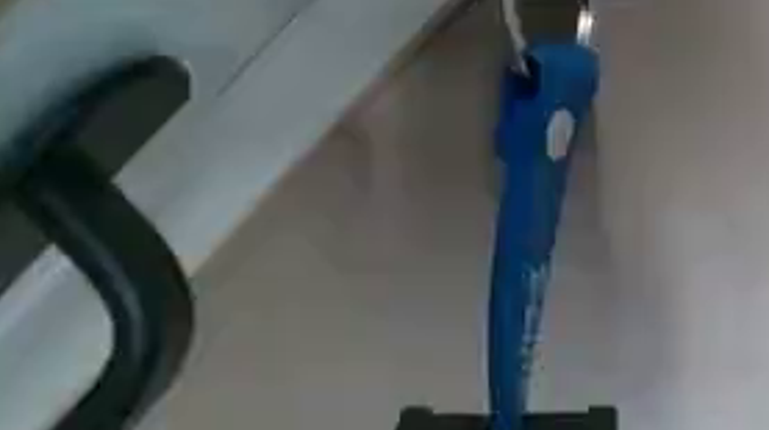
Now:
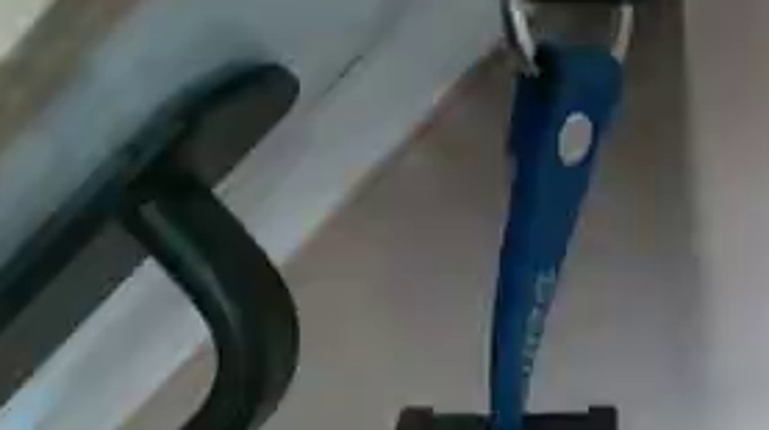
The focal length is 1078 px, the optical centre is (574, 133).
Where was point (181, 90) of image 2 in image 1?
[73, 80]
